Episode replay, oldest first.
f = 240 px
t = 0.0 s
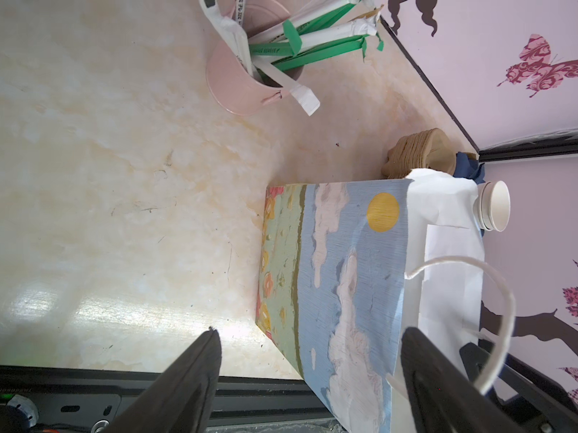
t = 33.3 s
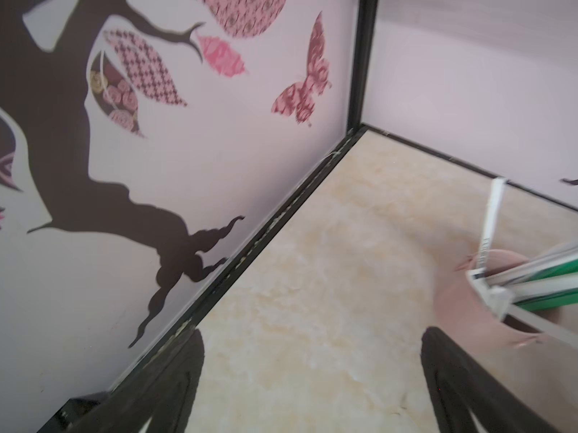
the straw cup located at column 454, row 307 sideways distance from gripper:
Right: 20 centimeters
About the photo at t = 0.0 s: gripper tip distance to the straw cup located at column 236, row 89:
29 centimeters
